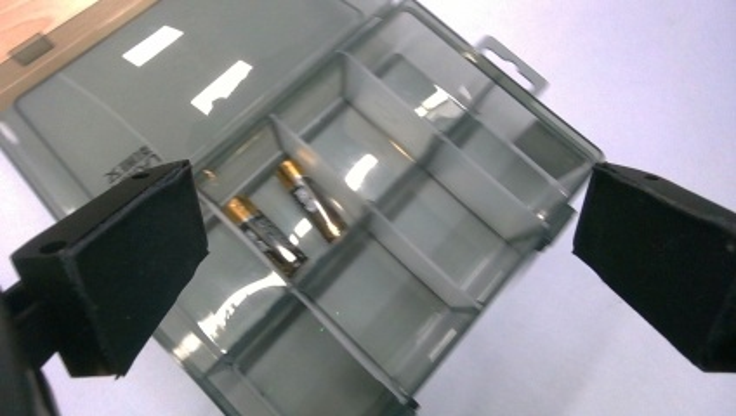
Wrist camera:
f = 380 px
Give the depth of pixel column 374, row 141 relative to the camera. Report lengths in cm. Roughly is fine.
Maybe 22 centimetres.

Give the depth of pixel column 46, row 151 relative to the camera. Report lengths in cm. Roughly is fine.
Maybe 19 centimetres.

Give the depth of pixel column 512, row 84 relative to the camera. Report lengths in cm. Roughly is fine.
Maybe 19 centimetres.

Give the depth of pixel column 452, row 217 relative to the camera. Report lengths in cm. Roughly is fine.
Maybe 21 centimetres.

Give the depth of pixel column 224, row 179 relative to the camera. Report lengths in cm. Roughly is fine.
Maybe 20 centimetres.

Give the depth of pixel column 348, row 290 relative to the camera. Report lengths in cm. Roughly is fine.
Maybe 19 centimetres.

